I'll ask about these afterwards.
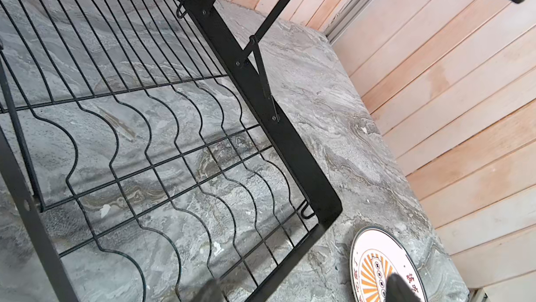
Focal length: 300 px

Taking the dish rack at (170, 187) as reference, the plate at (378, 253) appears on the right side in the photo.
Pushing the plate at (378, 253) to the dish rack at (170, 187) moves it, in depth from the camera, closer
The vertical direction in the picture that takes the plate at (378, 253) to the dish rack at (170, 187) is up.
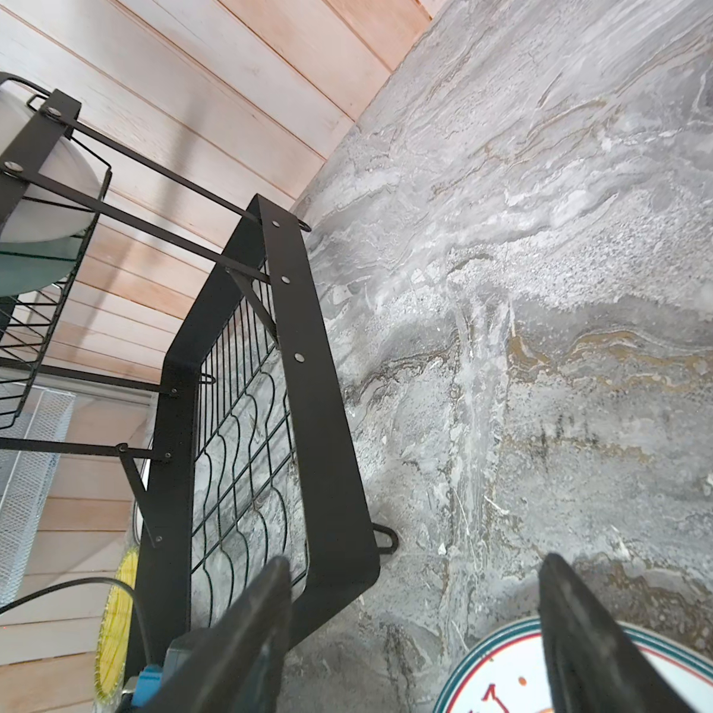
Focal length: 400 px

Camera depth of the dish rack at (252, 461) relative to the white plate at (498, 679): farther.
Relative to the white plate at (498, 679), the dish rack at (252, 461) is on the left in the image.
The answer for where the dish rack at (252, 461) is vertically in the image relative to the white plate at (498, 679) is up.
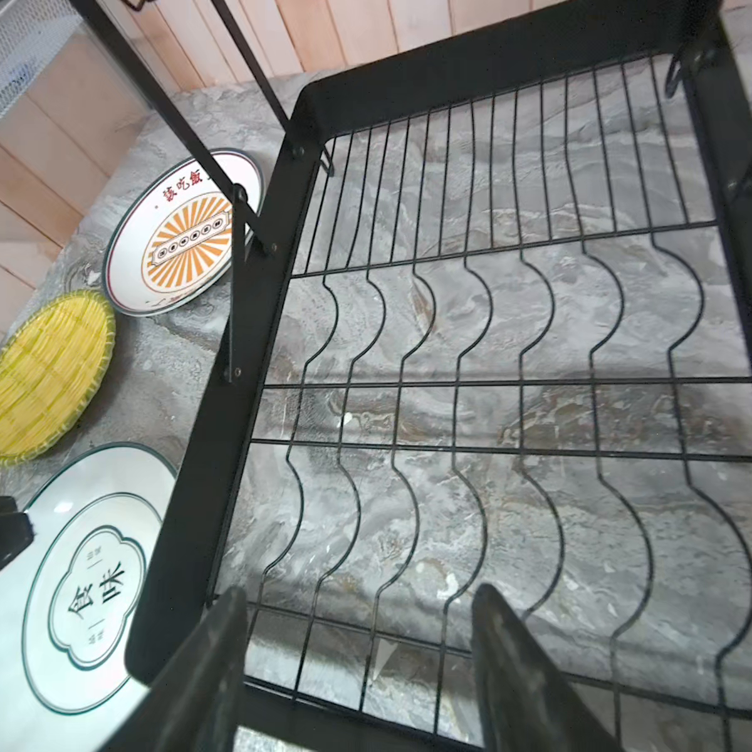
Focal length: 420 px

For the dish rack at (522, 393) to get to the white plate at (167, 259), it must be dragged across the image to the left.
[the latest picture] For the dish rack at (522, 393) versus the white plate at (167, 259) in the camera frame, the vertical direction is down.
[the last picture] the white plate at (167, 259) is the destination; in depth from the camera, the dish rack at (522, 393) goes farther
